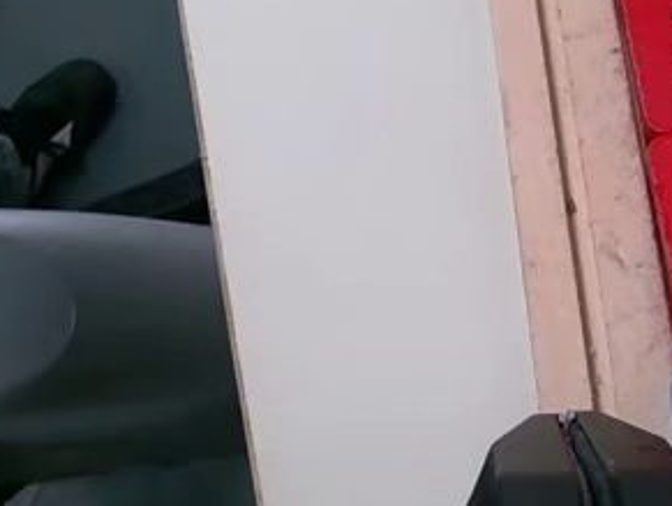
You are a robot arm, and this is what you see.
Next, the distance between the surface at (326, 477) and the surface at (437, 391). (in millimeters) roughly 20mm
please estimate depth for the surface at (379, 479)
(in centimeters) roughly 12.8cm
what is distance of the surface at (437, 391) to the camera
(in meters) roughly 0.129m
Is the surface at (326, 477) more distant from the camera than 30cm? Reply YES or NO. NO
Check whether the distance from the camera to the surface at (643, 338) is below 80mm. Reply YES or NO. NO
